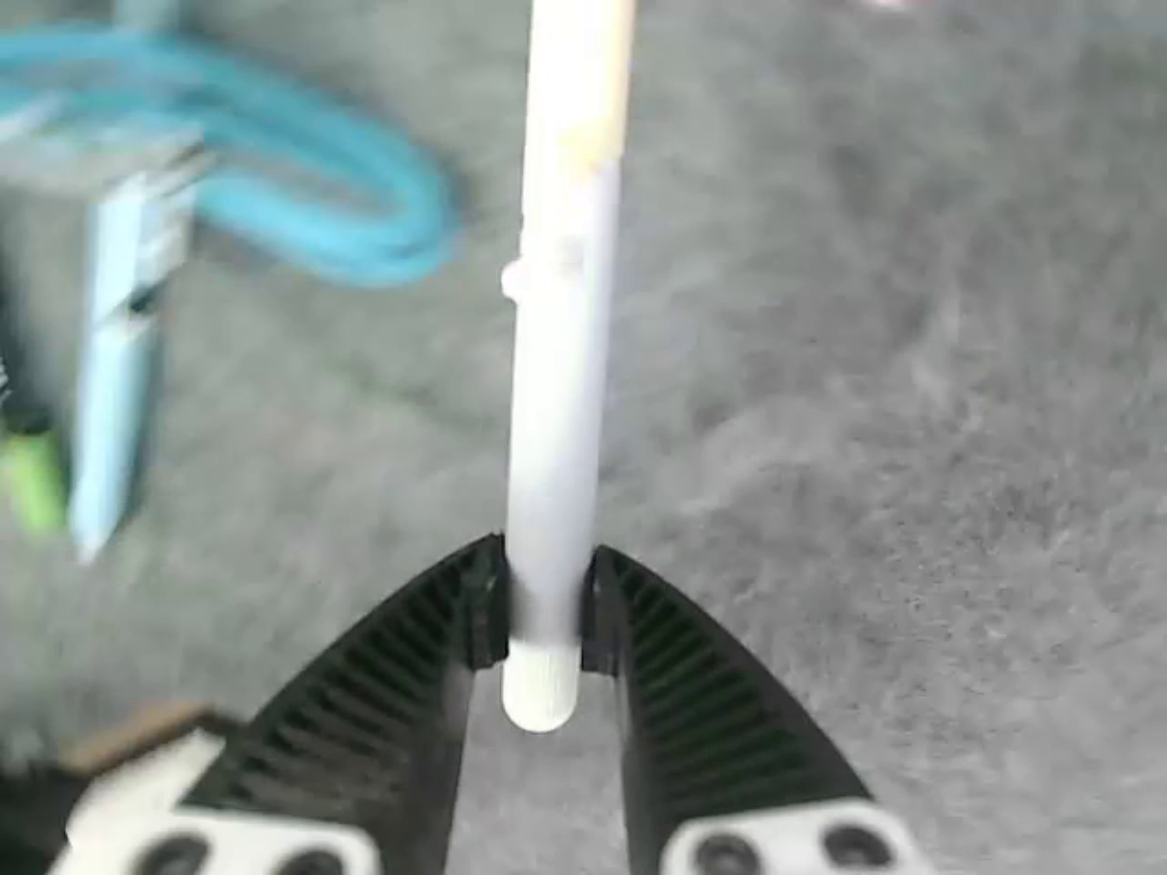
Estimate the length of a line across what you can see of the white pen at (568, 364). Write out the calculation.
Real span ≈ 1.3 cm
Edge pixels: (515, 360), (606, 368)
Span in pixels = √((606 − 515)² + (368 − 360)²) = 91 px
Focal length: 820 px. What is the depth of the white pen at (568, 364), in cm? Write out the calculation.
Depth = focal length × real span ÷ span in pixels = 820 × 1.3 ÷ 91 = 11.7 cm
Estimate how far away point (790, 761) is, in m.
0.087
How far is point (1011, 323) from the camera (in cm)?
18.7
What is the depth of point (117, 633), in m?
0.238
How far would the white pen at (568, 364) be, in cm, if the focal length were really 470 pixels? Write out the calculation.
Depth = focal length × real span ÷ span in pixels = 470 × 1.3 ÷ 91 = 6.7 cm
